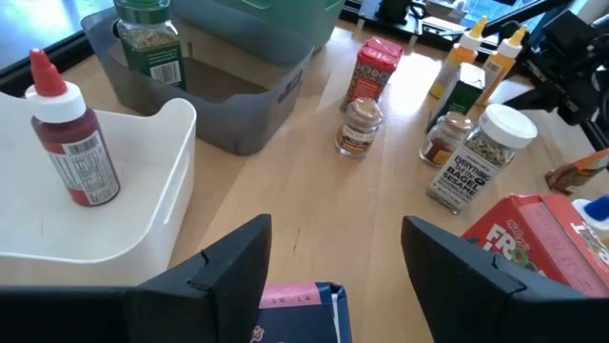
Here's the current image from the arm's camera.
So that the arms' paths don't cross, which object should the left-hand arm in the image handle, the white-capped jar at x=504, y=132 or the green-lidded jar at x=147, y=30?
Answer:
the green-lidded jar
If this image had been mistakenly mirrored left-to-right, on which side of the white-capped jar at x=504, y=132 would the green-lidded jar at x=147, y=30 appear, left or right?
Answer:
right
